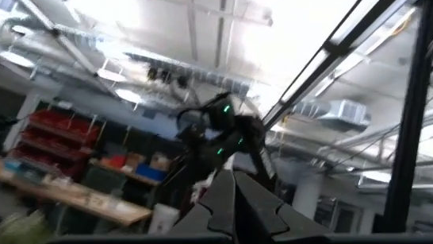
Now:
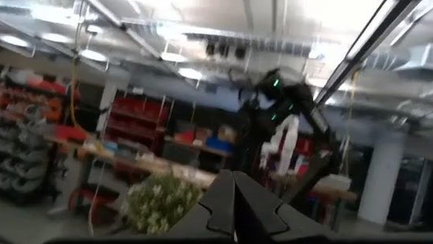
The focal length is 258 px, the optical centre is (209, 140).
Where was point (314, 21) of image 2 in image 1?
[254, 63]
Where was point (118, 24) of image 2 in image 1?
[50, 28]
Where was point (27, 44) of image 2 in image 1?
out of view
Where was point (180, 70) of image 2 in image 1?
[117, 90]
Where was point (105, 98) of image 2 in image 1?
[24, 109]
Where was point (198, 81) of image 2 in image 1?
[136, 104]
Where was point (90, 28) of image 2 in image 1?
[15, 27]
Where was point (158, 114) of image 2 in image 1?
[85, 133]
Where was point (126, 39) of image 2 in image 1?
[58, 47]
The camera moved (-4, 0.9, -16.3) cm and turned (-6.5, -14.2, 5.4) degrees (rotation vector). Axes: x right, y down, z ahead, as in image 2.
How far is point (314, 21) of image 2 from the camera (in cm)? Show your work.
Same point in image 1: (254, 63)
Lens distortion: small
Without the rotation = (254, 63) rotated by (6.5, 14.2, -5.4) degrees = (318, 15)
Disparity in y = 15 - 21 = -6 px, too small to triangulate
Estimated depth ≈ 327.6 cm
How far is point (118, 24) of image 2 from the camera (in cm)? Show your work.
Same point in image 1: (50, 28)
Lens distortion: small
Without the rotation = (50, 28) rotated by (6.5, 14.2, -5.4) degrees = (112, 19)
Disparity in x = 112 - 118 = -6 px, too small to triangulate
Estimated depth ≈ 415.6 cm
